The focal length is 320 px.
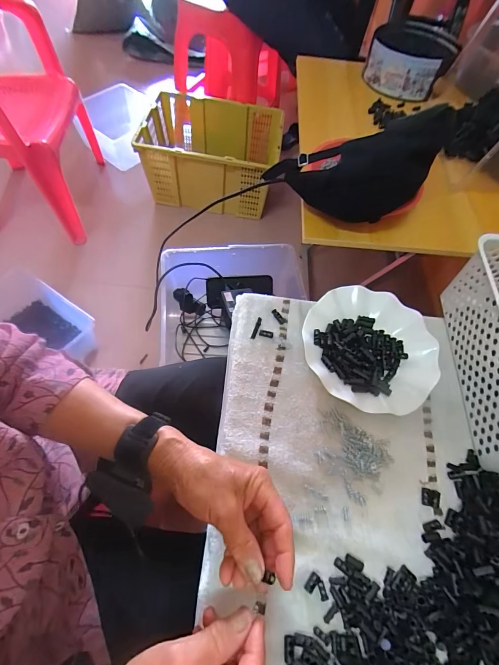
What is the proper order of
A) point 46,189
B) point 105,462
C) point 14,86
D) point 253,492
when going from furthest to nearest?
1. point 14,86
2. point 46,189
3. point 105,462
4. point 253,492

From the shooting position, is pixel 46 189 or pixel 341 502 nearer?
pixel 341 502

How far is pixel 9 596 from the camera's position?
0.27 m

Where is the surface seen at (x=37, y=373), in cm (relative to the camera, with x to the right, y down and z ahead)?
(-21.3, 4.1, 32.3)

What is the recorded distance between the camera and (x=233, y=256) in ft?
2.45

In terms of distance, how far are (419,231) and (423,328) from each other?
17.1 cm

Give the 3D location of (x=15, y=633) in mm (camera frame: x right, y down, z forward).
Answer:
(-221, 285, 303)

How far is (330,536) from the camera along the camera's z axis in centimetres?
34.5

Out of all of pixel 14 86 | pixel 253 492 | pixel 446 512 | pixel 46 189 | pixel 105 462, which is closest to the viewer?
pixel 253 492

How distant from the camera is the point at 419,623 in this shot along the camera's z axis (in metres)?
0.31

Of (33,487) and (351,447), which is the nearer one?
(33,487)

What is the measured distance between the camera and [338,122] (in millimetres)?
1048

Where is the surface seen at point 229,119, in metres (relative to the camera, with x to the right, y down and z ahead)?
(-0.079, -0.840, 1.265)

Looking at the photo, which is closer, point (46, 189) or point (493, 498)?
point (493, 498)

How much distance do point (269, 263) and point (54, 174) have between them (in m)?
0.68

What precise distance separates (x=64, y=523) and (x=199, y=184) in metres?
1.09

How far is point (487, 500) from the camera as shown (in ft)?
1.17

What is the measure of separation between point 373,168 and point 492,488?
1.392 feet

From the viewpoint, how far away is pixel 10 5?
0.90m

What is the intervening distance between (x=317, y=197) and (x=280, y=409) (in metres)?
0.33

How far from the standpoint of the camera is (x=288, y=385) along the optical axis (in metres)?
0.42

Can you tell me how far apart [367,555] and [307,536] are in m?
0.07

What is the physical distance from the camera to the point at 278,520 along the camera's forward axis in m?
0.28
